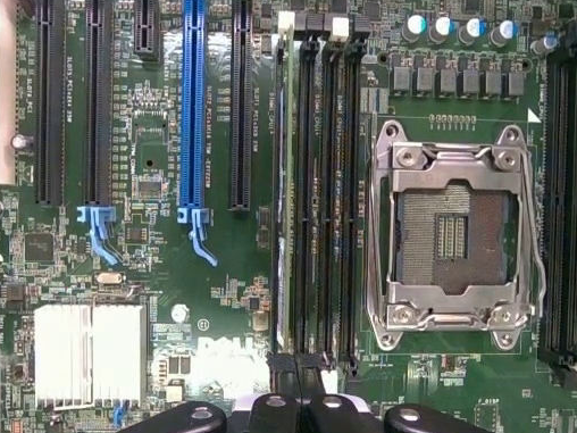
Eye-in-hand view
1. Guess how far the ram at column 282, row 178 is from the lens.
Approx. 18.8 cm
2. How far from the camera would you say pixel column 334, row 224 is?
Approx. 19.9 cm
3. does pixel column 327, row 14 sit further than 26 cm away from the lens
No
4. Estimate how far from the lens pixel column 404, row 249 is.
Approx. 20.1 cm
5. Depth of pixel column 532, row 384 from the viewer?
Approx. 20.9 cm
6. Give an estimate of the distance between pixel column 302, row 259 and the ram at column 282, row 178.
Approx. 3.7 cm
